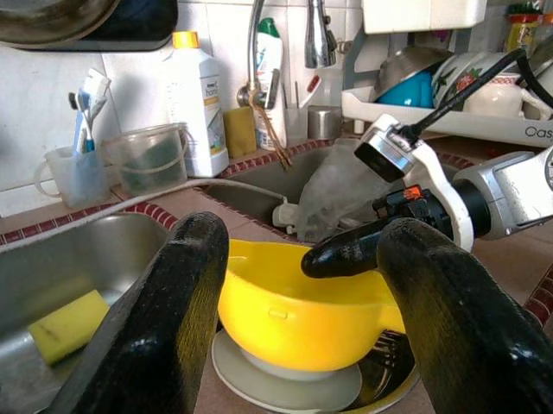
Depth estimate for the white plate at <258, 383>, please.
213 mm from the camera.

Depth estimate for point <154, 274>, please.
66 mm from the camera.

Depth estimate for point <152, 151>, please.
496 mm from the camera.

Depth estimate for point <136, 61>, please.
557 mm from the camera.

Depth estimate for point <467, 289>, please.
65 mm from the camera.

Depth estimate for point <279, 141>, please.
720 mm from the camera.

